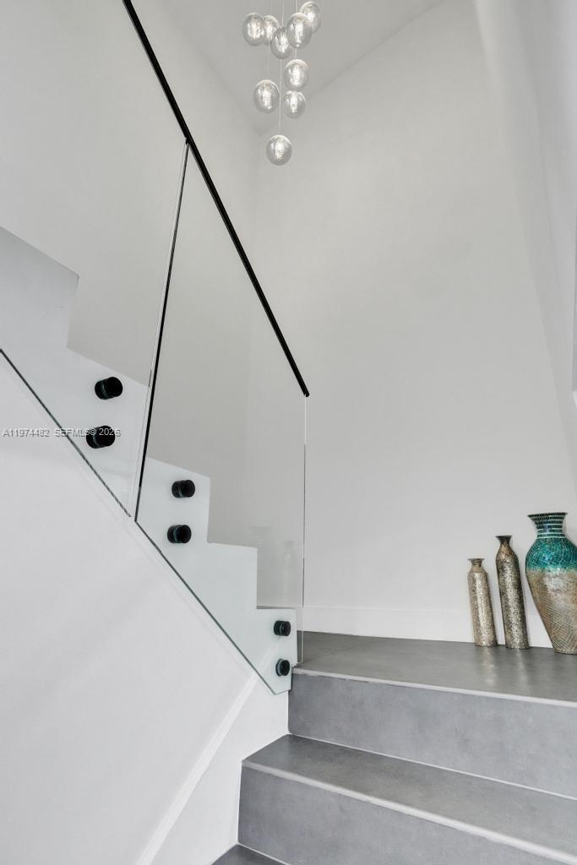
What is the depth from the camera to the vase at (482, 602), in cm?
177.9
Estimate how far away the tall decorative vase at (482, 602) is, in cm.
177.9
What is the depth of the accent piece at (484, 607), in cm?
177.9
